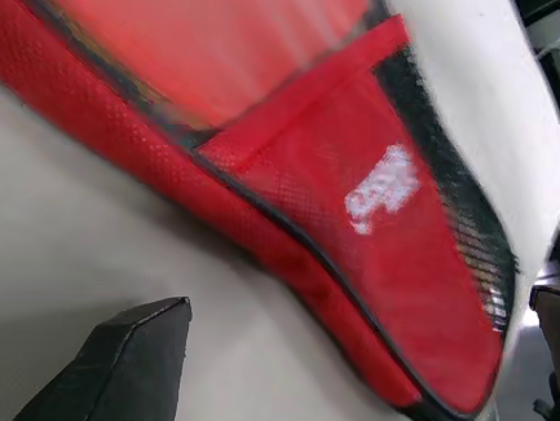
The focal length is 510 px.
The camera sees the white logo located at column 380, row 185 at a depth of 155 mm.
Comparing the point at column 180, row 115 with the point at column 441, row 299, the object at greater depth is the point at column 441, row 299.
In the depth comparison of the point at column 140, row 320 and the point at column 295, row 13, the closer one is the point at column 140, row 320.
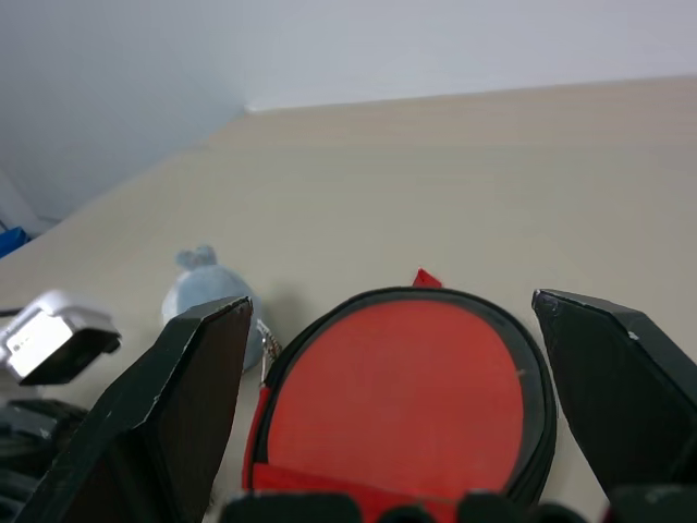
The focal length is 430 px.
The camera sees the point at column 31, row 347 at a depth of 202 mm.
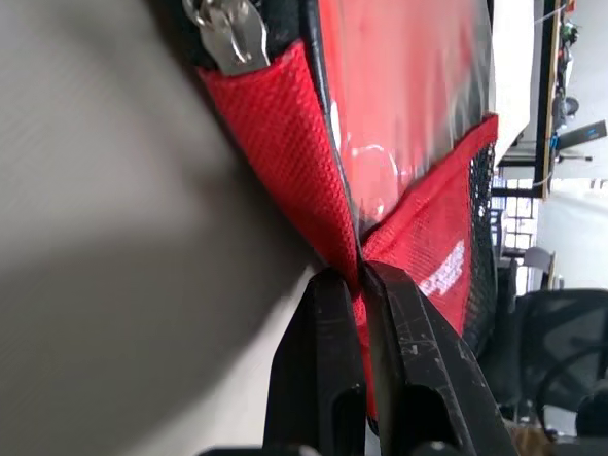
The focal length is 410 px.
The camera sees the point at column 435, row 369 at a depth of 61 mm.
